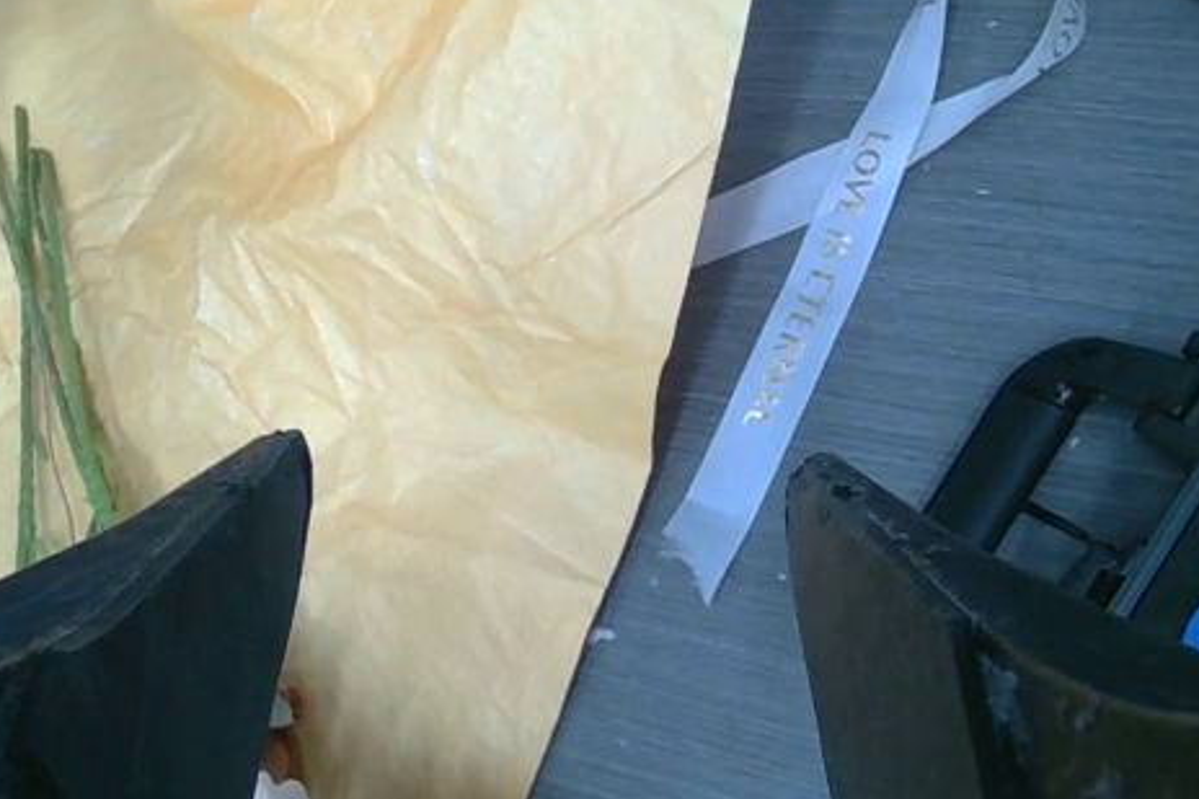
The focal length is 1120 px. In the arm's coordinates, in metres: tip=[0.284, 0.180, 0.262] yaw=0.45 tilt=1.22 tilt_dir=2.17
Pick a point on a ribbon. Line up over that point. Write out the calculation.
Ribbon: at (828, 195)
Going straight down, the gripper lands at: (834, 612)
Gap right in the picture: about 0.009 m
Gap up in the picture: about 0.147 m
Picture right, in the arm's axes = (cos(yaw), sin(yaw)) = (cos(0.45), sin(0.45)) = (0.900, 0.435)
Picture up, in the arm's axes = (-sin(yaw), cos(yaw)) = (-0.435, 0.900)
Move = gap right * picture right + gap up * picture up = 0.009 * (0.900, 0.435) + 0.147 * (-0.435, 0.900) = (-0.056, 0.136) m
Target = tip + move = (0.284, 0.180) + (-0.056, 0.136) = (0.228, 0.316) m
Distance to move = sqrt((-0.056)^2 + 0.136^2) = 0.147 m
Lined up before moving (within 0.02 m)? 0.147 >= 0.02, so no
